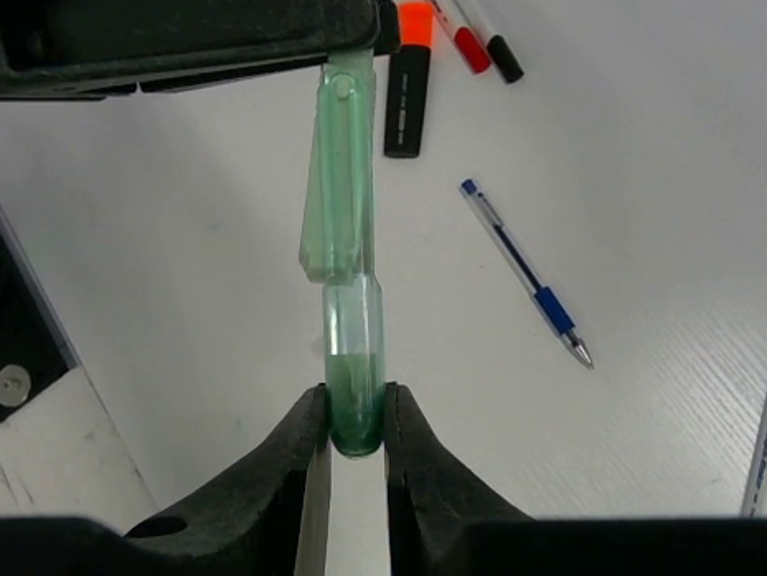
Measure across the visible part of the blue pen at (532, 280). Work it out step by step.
Real size ≈ 13.6 cm
Edge pixels: (466, 180), (590, 367)
Size in pixels = √((590 − 466)² + (367 − 180)²) = 224 px
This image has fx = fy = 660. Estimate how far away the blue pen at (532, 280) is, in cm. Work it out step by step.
Distance = focal length × real size ÷ size in pixels = 660 × 13.6 ÷ 224 = 40.1 cm
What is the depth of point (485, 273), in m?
0.398
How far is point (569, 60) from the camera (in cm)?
41.0
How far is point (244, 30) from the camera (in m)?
0.142
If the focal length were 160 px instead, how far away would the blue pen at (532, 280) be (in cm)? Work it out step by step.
Distance = focal length × real size ÷ size in pixels = 160 × 13.6 ÷ 224 = 9.7 cm
